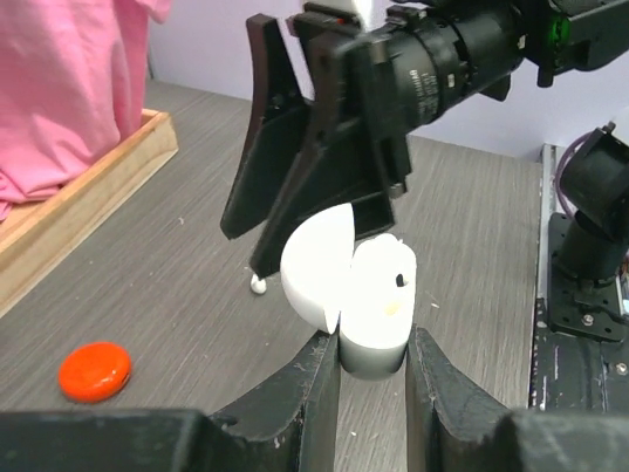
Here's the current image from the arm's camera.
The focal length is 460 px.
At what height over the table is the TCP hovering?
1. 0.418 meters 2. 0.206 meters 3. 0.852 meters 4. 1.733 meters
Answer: 2. 0.206 meters
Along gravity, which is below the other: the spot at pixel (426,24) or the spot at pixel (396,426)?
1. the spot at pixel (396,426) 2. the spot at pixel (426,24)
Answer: 1. the spot at pixel (396,426)
